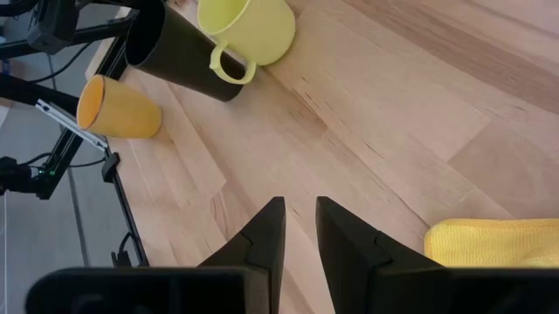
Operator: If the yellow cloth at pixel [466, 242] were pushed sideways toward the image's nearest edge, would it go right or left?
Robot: right
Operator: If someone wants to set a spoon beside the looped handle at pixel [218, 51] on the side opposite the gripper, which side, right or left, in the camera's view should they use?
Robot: left
